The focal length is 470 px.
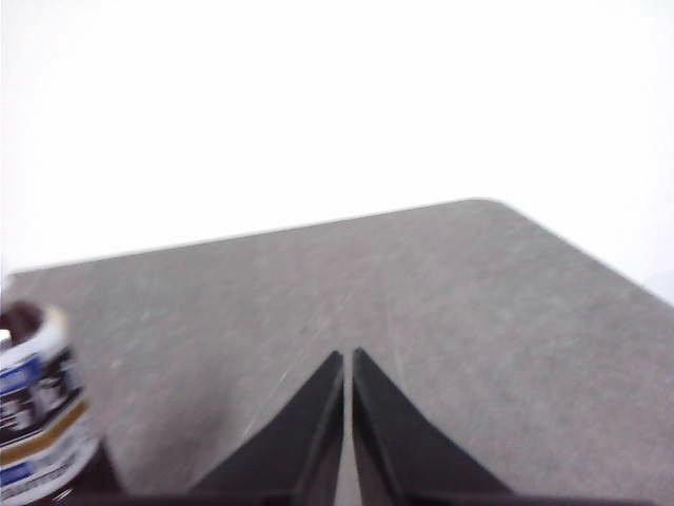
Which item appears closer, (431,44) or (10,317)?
(10,317)

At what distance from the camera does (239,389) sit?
0.430 metres

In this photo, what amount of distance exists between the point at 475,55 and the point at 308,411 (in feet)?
2.394

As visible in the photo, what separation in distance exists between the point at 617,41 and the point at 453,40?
0.878 feet

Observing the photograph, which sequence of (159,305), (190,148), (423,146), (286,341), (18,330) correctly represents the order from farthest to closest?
(423,146)
(190,148)
(159,305)
(286,341)
(18,330)

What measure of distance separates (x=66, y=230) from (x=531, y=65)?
2.419 ft

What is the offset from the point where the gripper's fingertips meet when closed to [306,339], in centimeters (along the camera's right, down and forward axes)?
(-4.1, 6.2, 36.9)

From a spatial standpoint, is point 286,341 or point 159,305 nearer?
point 286,341

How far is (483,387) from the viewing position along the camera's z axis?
0.408m

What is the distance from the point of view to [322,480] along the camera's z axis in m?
0.089

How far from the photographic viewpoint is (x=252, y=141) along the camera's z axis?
700 mm

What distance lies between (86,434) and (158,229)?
528mm

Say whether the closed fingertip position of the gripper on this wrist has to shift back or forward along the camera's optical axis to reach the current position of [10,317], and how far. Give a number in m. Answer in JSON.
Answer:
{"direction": "forward", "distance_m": 0.083}

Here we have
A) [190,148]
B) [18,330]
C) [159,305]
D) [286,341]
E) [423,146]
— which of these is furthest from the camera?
[423,146]

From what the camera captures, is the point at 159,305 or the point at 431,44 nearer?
the point at 159,305

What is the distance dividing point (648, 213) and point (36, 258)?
1.035 meters

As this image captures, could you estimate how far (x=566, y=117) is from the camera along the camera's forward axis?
2.543 ft

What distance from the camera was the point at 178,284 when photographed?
0.631 meters

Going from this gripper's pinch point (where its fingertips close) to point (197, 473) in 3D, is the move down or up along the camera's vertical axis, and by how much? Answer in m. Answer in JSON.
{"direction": "down", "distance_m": 0.133}

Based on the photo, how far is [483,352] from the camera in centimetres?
45.1

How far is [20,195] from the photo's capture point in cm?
66.5

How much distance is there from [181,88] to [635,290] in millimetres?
623

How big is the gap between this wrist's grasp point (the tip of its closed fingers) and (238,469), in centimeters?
5.4

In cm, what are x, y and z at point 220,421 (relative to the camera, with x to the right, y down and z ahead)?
(-10.4, 14.1, 39.7)

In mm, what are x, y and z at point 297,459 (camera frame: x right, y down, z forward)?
(-8, 33, 75)

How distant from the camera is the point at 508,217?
0.765 meters

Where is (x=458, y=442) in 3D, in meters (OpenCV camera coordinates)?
(0.085, 0.143, 0.357)
